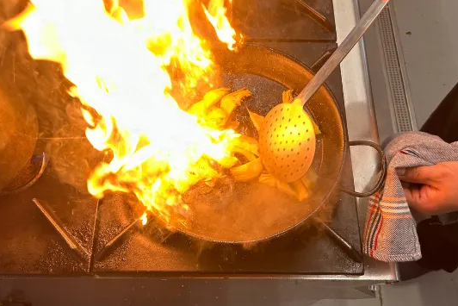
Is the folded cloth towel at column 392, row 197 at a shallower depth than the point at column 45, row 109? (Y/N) Y
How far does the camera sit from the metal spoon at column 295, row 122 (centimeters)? approximately 78.2 cm
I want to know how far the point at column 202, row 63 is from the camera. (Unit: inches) approximately 35.7 in
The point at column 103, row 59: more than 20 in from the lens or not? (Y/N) Y
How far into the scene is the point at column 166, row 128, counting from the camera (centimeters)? approximately 84.7 cm
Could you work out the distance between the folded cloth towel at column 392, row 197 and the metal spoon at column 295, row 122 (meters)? approximately 0.187 m
